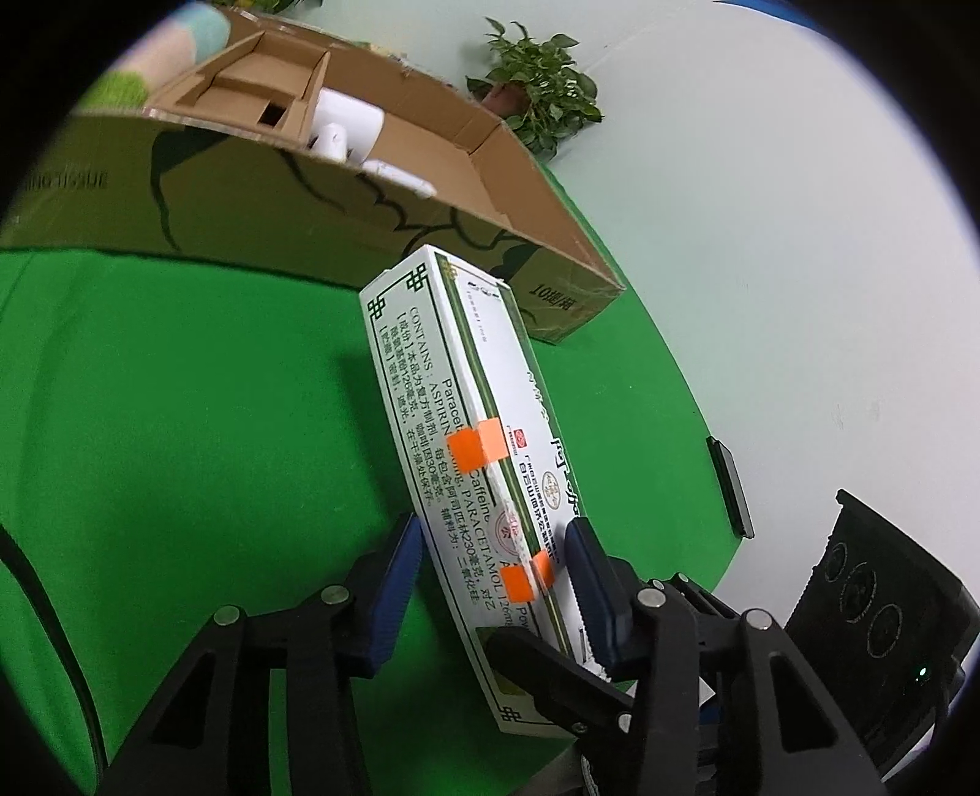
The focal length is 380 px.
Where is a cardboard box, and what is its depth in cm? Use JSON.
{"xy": [451, 349], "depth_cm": 11.0}
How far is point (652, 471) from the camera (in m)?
0.35
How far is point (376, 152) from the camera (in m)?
0.27
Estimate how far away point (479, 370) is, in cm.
11.2
